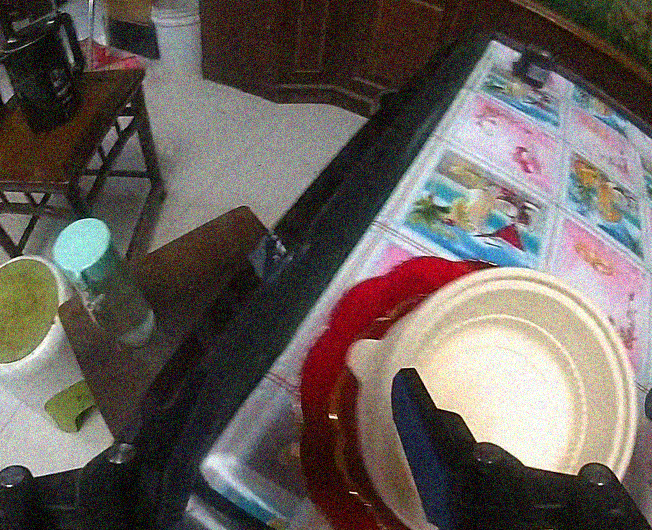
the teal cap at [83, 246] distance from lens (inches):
13
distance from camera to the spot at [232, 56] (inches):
58
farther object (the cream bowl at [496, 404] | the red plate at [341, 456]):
cream bowl
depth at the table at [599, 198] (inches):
15
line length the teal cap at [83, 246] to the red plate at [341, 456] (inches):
12
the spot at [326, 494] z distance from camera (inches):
6
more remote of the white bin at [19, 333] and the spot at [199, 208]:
spot at [199, 208]
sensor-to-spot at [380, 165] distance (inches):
14
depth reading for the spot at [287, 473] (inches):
8
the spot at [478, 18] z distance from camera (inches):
42
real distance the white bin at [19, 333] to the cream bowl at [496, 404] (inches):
30
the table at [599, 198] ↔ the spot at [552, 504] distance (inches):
18
